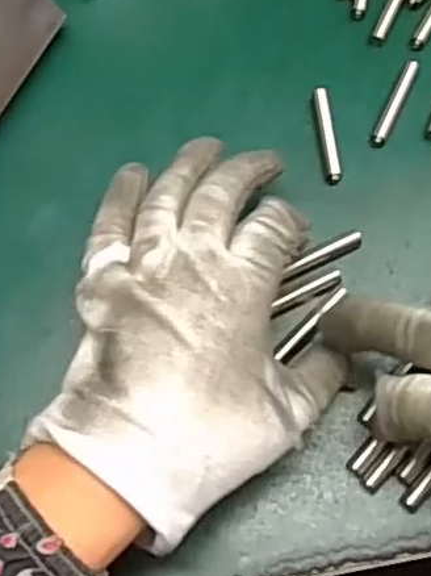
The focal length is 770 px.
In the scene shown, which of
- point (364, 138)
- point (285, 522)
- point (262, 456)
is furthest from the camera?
point (364, 138)

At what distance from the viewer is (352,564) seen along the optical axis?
0.30 m

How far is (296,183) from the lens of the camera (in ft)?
1.17

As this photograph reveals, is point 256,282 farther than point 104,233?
No

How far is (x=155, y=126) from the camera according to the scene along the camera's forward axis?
372mm

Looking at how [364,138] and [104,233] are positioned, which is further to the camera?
[364,138]

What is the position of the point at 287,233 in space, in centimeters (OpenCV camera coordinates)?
(2.7, -2.1, 29.3)

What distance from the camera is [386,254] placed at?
0.34m

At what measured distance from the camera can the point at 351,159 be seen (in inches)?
14.09

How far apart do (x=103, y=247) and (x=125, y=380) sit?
63 mm

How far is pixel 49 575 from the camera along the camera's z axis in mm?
245

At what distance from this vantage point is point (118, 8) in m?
0.40

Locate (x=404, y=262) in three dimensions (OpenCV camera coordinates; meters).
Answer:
(0.084, -0.011, 0.336)

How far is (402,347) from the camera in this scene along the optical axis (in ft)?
0.88

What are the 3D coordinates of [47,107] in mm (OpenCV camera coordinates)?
(-81, -89, 380)

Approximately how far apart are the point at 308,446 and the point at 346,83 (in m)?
0.18

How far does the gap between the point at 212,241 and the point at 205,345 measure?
0.136 ft

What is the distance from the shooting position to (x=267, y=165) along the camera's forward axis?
314 millimetres

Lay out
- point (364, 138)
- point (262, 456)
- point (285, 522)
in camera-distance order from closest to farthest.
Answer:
point (262, 456) → point (285, 522) → point (364, 138)

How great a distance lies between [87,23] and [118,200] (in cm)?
12.3

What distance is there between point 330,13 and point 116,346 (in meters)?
0.22

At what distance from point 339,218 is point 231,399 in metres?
0.12

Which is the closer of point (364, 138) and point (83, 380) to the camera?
point (83, 380)
